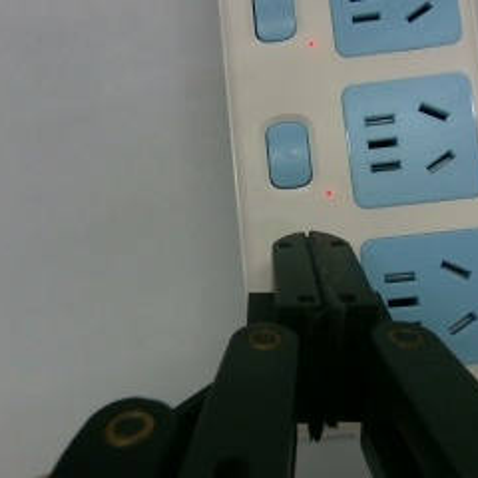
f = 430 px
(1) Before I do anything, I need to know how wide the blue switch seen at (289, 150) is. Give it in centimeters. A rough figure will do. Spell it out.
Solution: one centimetre
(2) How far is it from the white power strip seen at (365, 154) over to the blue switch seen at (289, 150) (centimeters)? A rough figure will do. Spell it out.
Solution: two centimetres
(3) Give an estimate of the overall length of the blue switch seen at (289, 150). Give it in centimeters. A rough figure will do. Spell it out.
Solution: two centimetres
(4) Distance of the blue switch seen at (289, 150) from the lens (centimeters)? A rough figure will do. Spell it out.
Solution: twelve centimetres
